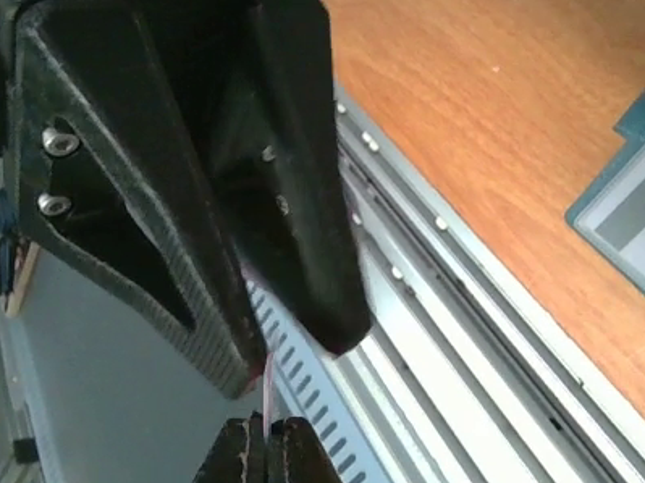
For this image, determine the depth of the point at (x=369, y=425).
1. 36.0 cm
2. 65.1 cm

1

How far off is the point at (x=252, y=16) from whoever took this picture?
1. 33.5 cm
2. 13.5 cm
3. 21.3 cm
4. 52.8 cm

2

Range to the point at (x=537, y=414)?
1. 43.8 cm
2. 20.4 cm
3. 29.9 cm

3

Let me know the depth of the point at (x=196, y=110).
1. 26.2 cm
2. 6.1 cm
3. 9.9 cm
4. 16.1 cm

4

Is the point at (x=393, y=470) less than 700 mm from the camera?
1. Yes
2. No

1

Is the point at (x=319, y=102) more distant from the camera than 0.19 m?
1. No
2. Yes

1

